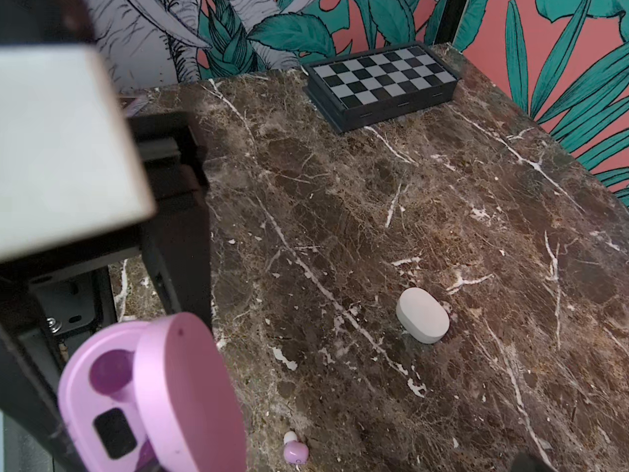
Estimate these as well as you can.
The white case at 423,315 — how wide is it in reality (mm)?
=> 58
I'm wondering how far the lilac earbud at 295,449 is from the white case at 423,315. (Unit: mm)
=> 174
